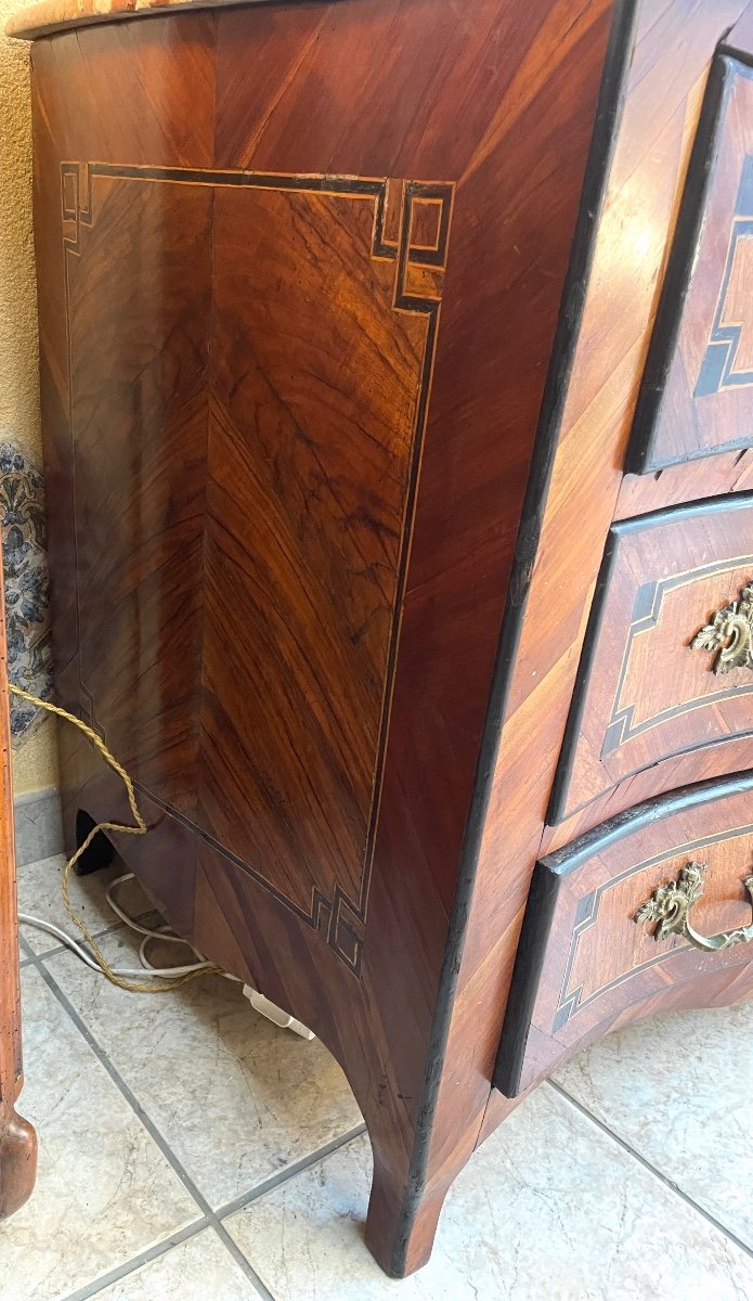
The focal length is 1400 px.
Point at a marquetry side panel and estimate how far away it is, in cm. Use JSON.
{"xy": [248, 494], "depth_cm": 83.3}
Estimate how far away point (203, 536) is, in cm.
87.8
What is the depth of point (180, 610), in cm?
91.5
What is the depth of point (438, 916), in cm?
76.8
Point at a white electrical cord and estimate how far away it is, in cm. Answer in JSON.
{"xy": [143, 944], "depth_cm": 109.3}
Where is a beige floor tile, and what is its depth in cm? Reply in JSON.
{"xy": [213, 1073], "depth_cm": 99.4}
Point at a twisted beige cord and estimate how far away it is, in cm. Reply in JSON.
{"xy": [86, 845], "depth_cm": 108.5}
